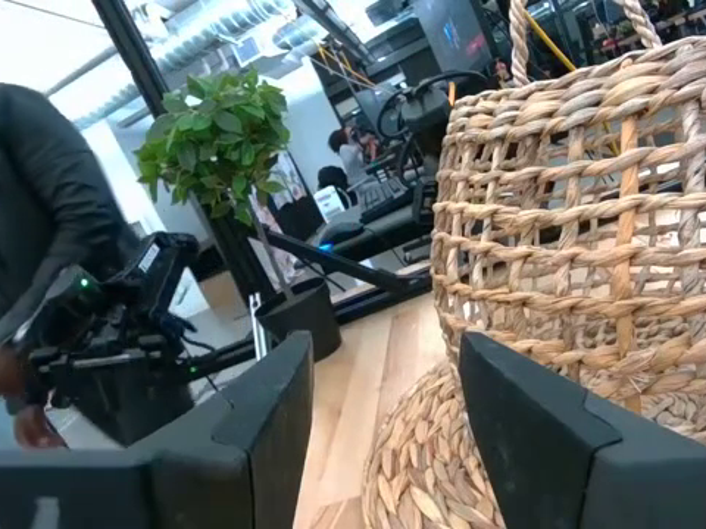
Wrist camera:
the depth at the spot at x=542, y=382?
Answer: 7.8 cm from the camera.
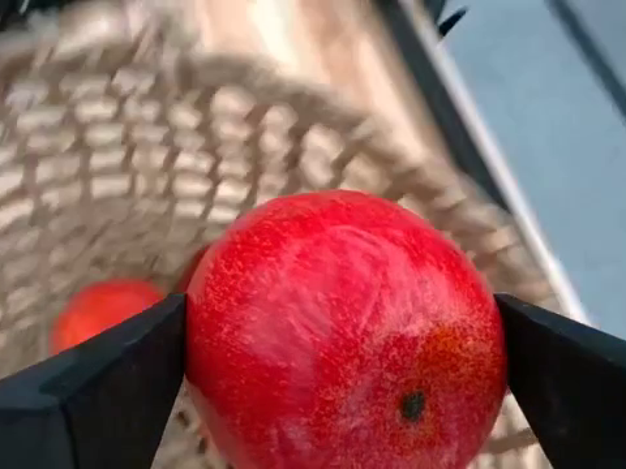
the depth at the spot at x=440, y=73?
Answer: 35.8 cm from the camera.
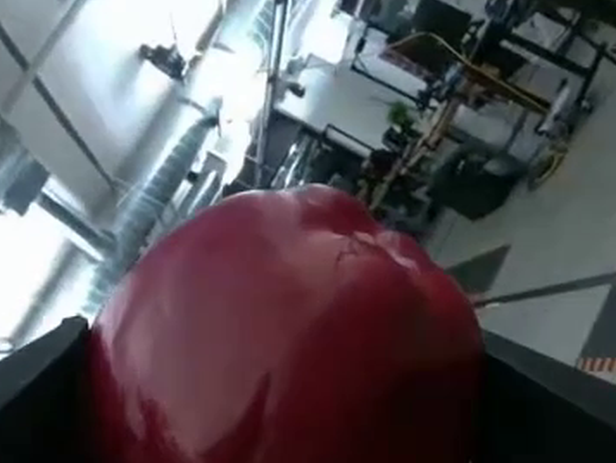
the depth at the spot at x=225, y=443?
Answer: 7.2 cm from the camera.
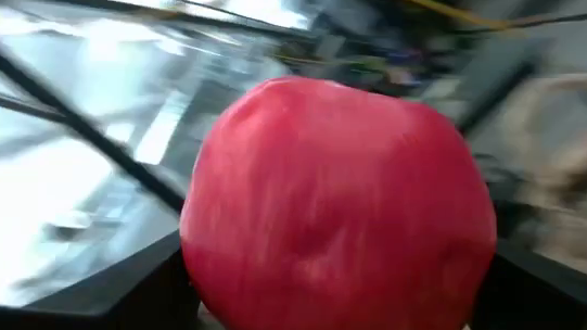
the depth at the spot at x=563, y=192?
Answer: 61.2 cm from the camera.
